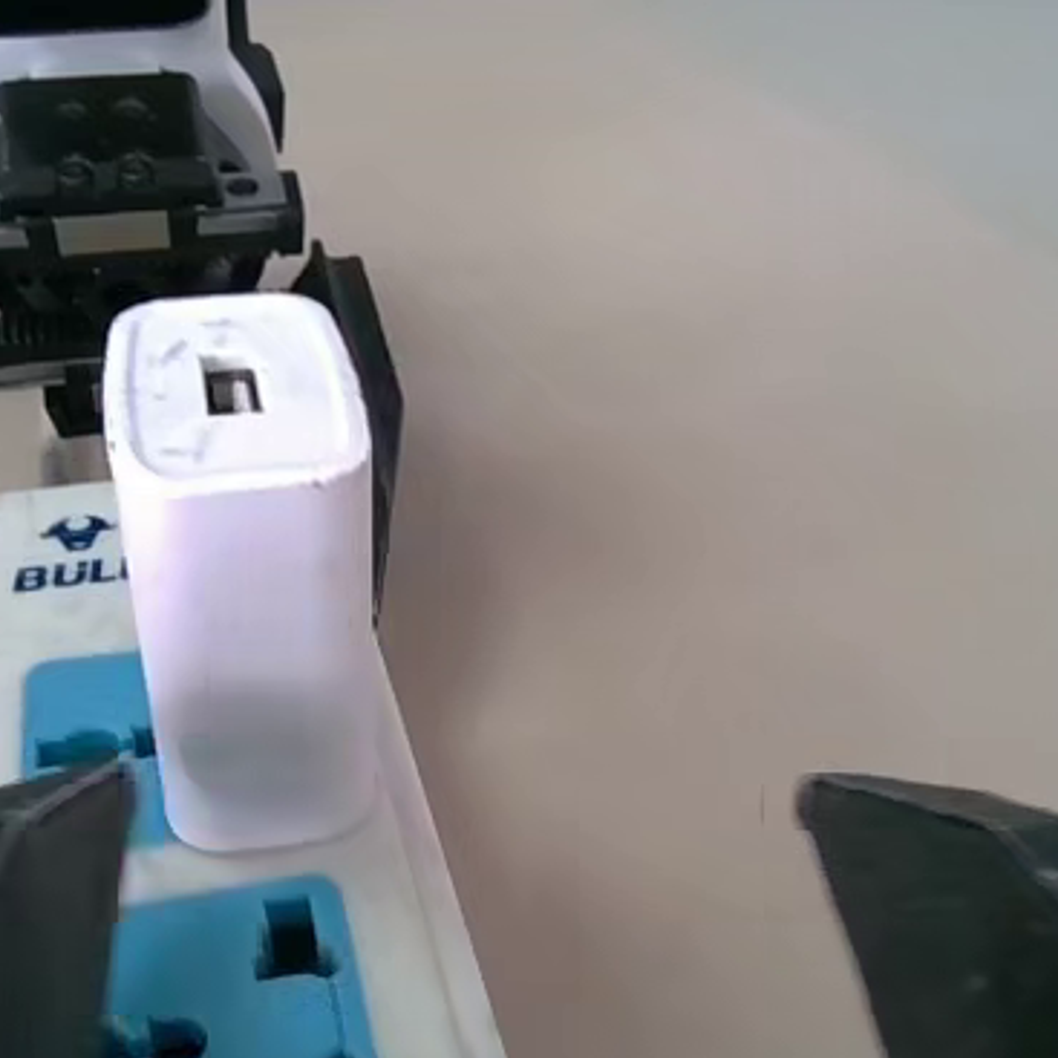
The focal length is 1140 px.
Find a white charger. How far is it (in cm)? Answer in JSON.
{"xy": [237, 580], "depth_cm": 11.0}
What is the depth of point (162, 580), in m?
0.110
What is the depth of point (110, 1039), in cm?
10.3
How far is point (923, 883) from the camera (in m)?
0.084
